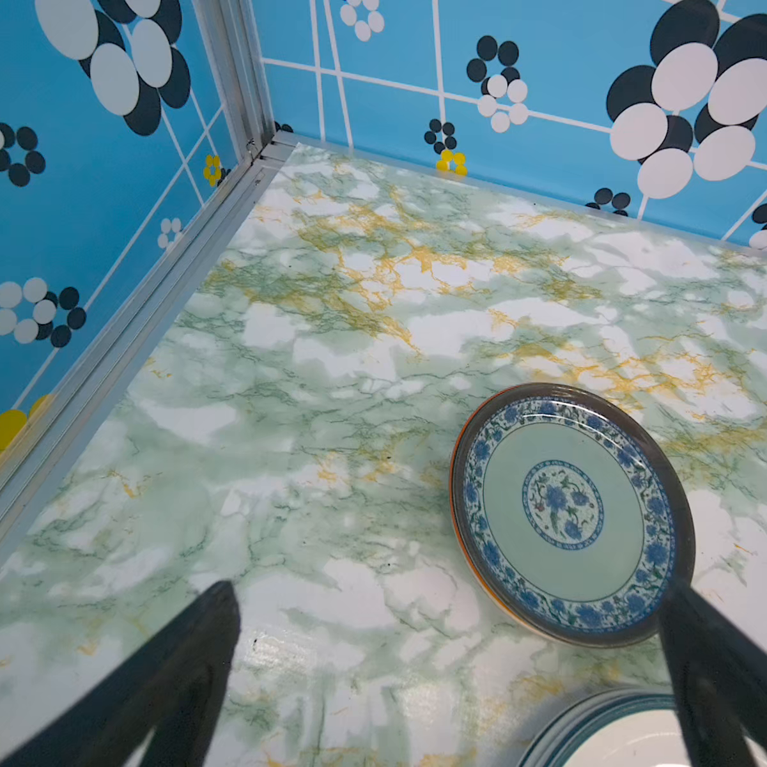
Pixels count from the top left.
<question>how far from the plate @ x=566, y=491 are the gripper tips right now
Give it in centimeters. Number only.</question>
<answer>20.5</answer>
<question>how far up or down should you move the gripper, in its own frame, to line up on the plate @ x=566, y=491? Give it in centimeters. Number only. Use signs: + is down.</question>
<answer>11.0</answer>
